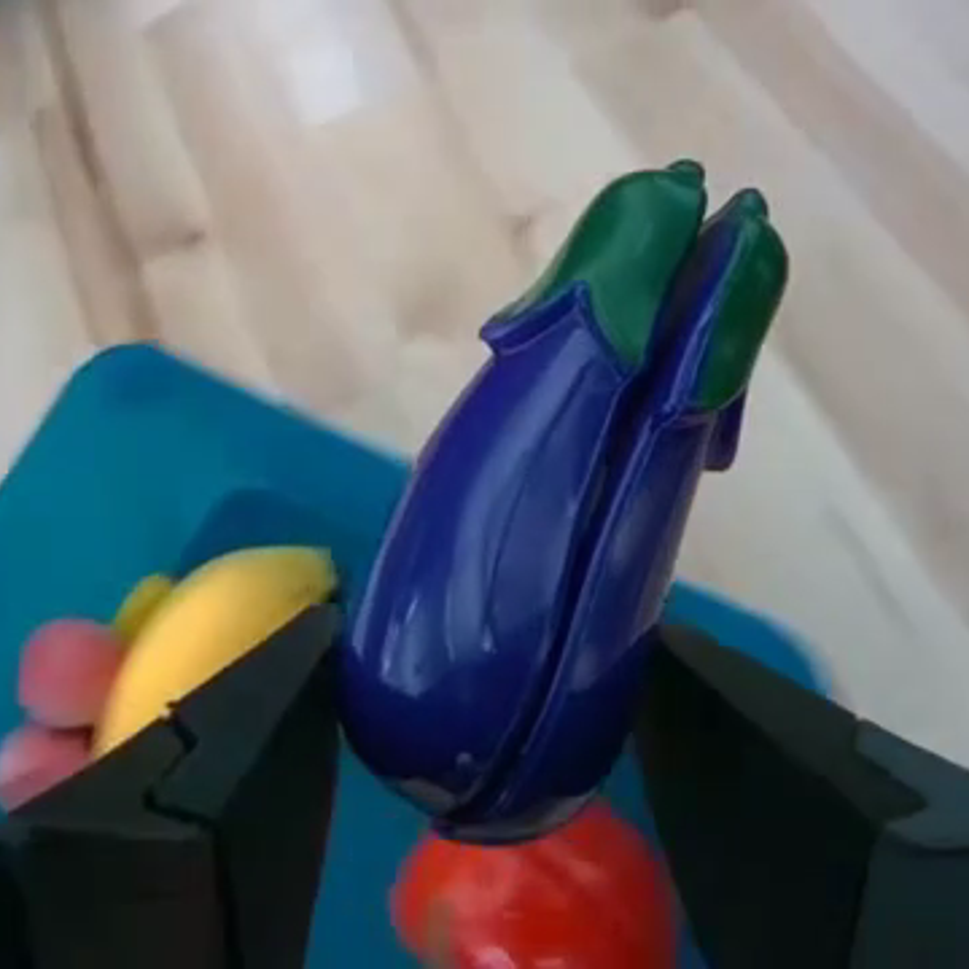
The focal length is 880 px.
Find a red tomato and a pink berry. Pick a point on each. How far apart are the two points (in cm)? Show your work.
Red tomato: pixel (536, 903), depth ≈ 17.5 cm
Pink berry: pixel (60, 671), depth ≈ 22.6 cm
Gap in the image plane ≈ 12.1 cm
Depth gap = 22.6 - 17.5 = 5.1 cm
Distance = √(gap in the image plane² + depth gap²) = √(12.1² + 5.1²) = 13.1 cm
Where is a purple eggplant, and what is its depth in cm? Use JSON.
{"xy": [545, 563], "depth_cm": 10.2}
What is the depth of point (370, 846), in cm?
23.1
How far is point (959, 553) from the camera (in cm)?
22.4
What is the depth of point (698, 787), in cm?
8.3
